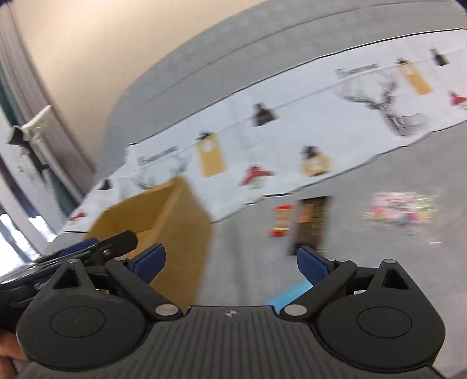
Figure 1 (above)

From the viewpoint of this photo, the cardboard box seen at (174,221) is 36 centimeters away.
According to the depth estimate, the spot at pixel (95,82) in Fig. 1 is 75 centimeters from the camera.
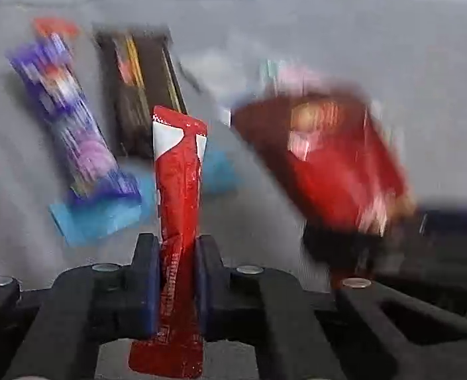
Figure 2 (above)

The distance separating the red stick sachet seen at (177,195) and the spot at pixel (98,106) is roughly 16 centimeters.
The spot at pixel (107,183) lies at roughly 25 centimeters from the camera.
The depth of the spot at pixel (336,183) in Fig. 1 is 38 centimeters.
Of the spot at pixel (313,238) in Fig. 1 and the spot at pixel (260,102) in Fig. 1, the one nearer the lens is the spot at pixel (313,238) in Fig. 1.
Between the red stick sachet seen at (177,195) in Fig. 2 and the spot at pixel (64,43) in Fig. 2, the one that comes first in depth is the red stick sachet seen at (177,195) in Fig. 2.
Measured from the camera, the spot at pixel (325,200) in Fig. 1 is 36 centimeters away.
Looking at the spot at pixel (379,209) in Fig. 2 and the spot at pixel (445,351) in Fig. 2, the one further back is the spot at pixel (379,209) in Fig. 2.
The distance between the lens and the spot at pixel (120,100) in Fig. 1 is 68 centimeters.
